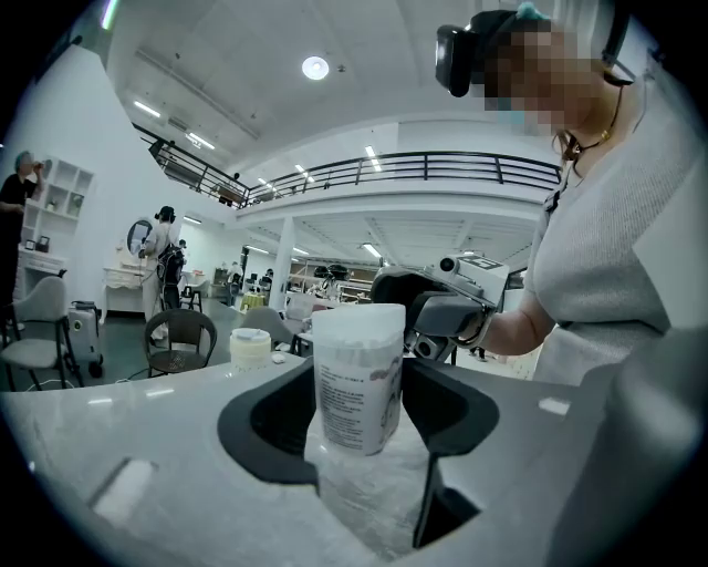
Input: Which is nearer to us in this shot, the jar located at (251,349) or the spot at (254,303)? Answer in a sentence.
Output: Comparing how far the jar located at (251,349) and the spot at (254,303) are from the camera, the nearer is the jar located at (251,349).
Input: What's the depth of the spot at (276,272) in this frame? Answer in a sentence.
Output: Along the camera's viewing axis, the spot at (276,272) is 10.9 feet out.
Input: How far into the scene is the spot at (382,129), counting from the camera? Answer in a sentence.
Output: Seen from the camera, the spot at (382,129) lies at a depth of 13.3 feet.
Input: How far away does the spot at (426,148) sit from the point where this was shot? Answer in a sentence.
Output: The camera sees the spot at (426,148) at a depth of 8.4 feet.
Input: What's the depth to the spot at (320,135)? Answer in a sentence.
Output: Seen from the camera, the spot at (320,135) lies at a depth of 12.8 feet.
Input: Would you say the spot at (262,259) or the spot at (231,346) is farther from the camera? Answer in a sentence.
Output: Between the spot at (262,259) and the spot at (231,346), the object deeper in the scene is the spot at (262,259).
